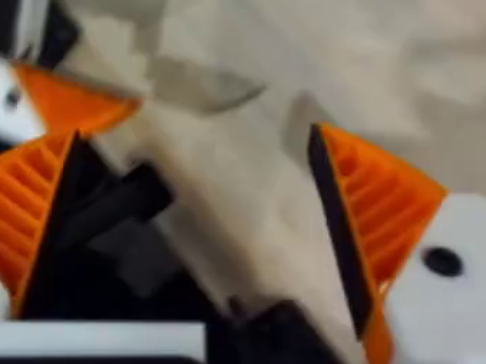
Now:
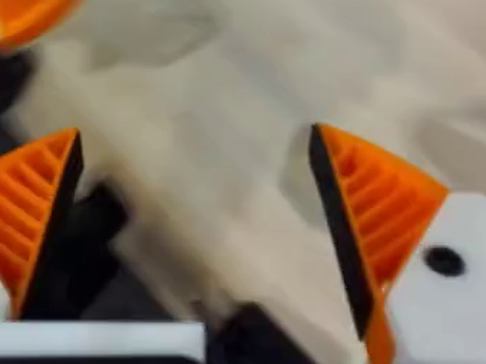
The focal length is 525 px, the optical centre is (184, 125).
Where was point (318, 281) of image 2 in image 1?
hidden
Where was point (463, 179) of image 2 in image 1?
hidden
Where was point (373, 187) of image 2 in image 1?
on the gripper
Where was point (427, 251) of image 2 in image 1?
on the gripper
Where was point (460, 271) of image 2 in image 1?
on the gripper
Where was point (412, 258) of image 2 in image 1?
on the gripper
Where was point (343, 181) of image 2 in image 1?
on the gripper
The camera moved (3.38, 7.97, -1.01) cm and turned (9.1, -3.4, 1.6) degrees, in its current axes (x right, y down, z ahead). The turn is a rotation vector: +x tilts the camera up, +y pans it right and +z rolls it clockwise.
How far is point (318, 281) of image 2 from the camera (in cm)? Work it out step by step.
Same point in image 1: hidden, so can't triangulate
Depth ≈ 40.5 cm
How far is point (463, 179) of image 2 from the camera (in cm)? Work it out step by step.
Same point in image 1: hidden, so can't triangulate
Depth ≈ 35.5 cm
